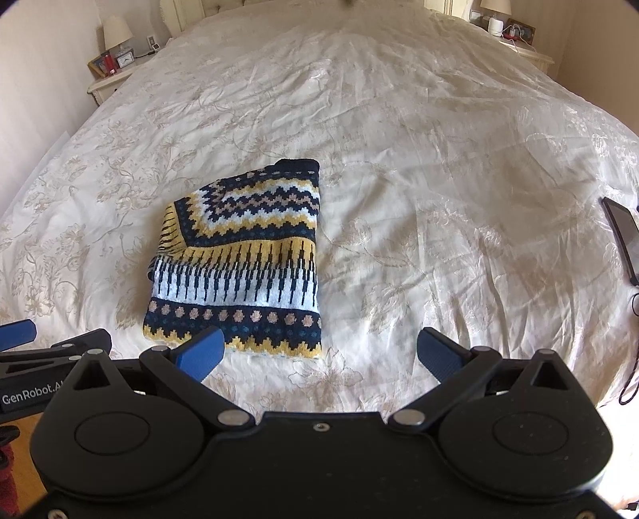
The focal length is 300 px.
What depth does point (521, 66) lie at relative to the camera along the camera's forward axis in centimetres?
68.0

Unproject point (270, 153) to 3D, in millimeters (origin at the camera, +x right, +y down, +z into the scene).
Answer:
(-90, -190, 488)

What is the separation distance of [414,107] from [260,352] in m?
0.54

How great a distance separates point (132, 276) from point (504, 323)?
48.0 centimetres

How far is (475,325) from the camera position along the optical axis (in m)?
0.29

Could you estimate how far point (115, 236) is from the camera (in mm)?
408

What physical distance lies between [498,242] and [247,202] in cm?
32.9

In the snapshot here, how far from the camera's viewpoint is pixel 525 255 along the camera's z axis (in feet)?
1.01

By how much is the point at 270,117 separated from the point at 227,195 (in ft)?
0.87

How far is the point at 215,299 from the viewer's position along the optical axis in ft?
0.98

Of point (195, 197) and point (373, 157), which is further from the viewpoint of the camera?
point (373, 157)

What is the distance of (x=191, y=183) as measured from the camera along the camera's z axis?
46.3cm

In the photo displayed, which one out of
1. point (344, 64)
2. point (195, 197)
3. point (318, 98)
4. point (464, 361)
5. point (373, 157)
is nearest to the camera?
point (464, 361)

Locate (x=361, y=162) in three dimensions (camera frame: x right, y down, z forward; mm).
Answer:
(63, -161, 458)

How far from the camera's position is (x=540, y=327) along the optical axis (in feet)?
0.87

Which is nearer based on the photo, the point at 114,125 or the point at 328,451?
the point at 328,451

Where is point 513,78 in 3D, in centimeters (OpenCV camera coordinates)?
(55.5, -53.4, 60.4)

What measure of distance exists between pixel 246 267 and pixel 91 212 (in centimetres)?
39.9

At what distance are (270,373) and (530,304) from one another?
0.31 m

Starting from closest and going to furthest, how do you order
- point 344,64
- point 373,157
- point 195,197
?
point 195,197 → point 373,157 → point 344,64

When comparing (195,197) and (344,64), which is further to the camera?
(344,64)

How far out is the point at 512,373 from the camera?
7.5 centimetres

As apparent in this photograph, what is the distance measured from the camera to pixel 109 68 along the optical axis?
119.9cm
